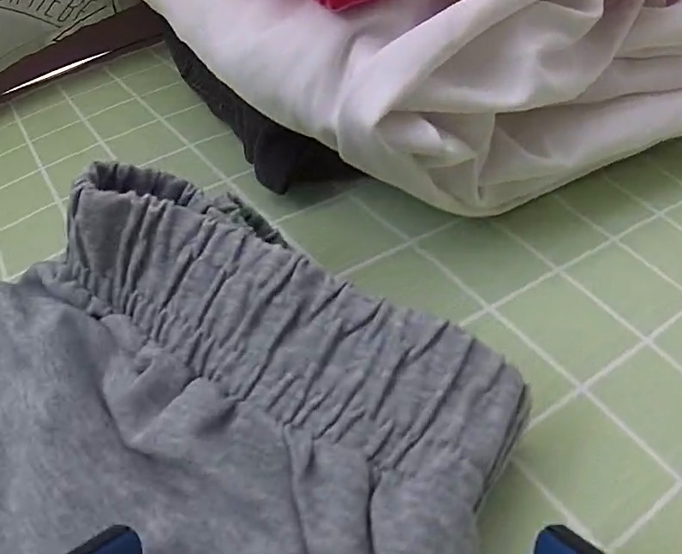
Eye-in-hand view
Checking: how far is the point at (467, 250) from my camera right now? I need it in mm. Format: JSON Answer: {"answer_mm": 258}
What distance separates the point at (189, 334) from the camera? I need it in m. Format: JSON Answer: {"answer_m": 0.184}
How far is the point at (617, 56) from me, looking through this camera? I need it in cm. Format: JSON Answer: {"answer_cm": 25.5}
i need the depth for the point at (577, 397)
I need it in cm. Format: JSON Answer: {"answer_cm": 19.9}
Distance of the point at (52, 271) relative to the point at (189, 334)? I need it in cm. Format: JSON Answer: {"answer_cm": 6.8}
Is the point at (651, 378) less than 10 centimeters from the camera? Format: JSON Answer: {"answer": false}
